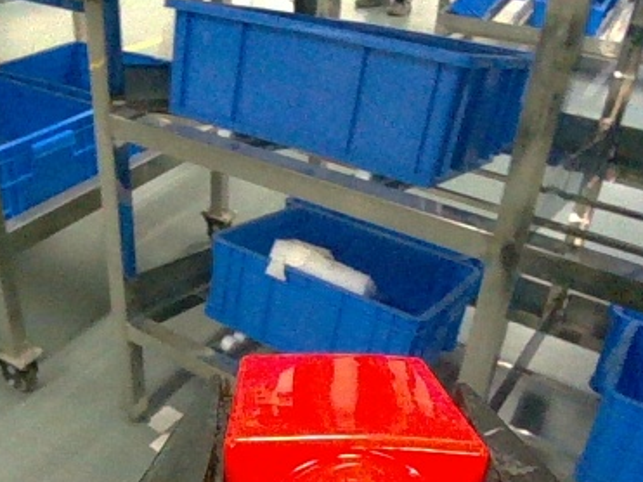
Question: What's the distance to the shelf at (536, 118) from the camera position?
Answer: The camera is 76.2 cm from the shelf at (536, 118).

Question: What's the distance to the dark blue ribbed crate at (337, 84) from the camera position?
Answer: The camera is 94.0 cm from the dark blue ribbed crate at (337, 84).

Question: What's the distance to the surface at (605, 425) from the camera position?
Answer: The camera is 101.0 cm from the surface at (605, 425).

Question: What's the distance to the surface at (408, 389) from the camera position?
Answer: The camera is 9.4 cm from the surface at (408, 389).

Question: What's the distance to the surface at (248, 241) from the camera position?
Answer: The camera is 138.4 cm from the surface at (248, 241).

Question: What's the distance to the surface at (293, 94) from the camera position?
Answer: The camera is 97.7 cm from the surface at (293, 94).

